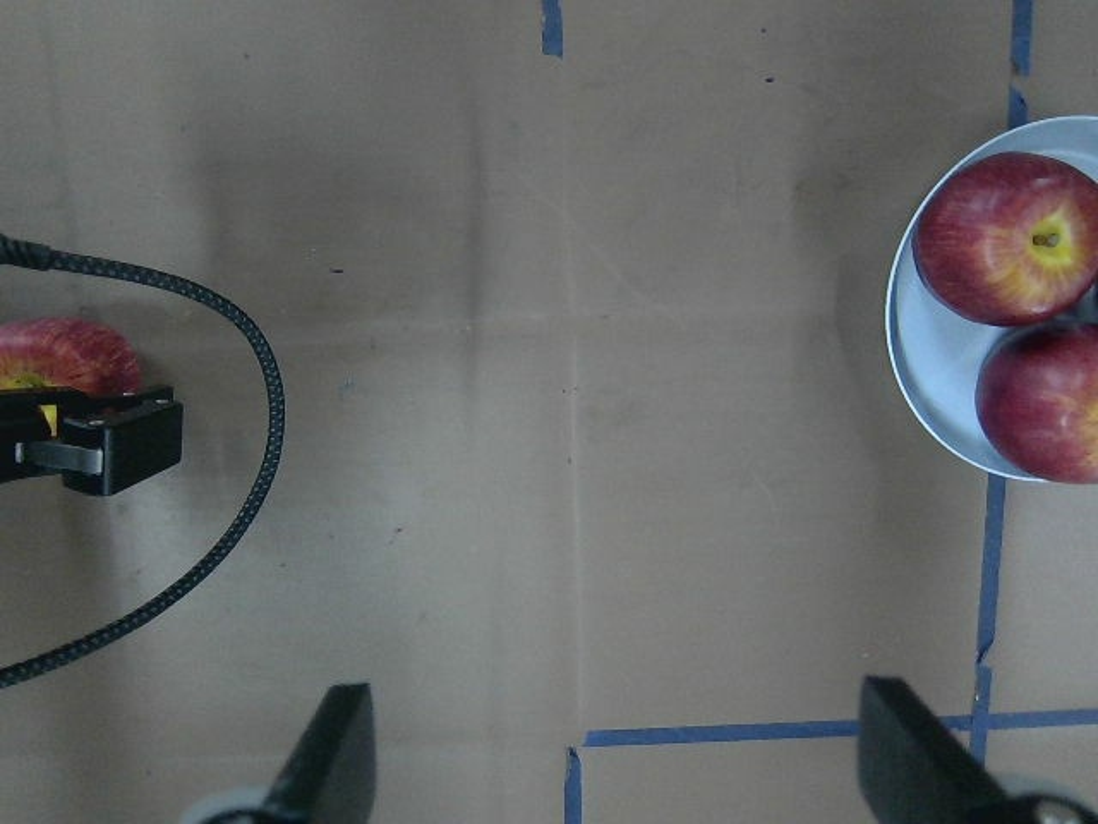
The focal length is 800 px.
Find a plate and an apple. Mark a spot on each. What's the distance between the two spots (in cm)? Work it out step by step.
Plate: at (939, 351), depth ≈ 41.7 cm
Apple: at (1004, 248), depth ≈ 34.6 cm
Offset across the image ≈ 4.0 cm
Depth offset = 41.7 − 34.6 = 7.1 cm
Distance = √(offset across the image² + depth offset²) = √(4.0² + 7.1²) = 8.1 cm
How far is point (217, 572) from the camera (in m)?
0.440
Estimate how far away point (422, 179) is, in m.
0.405
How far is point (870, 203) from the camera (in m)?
0.410
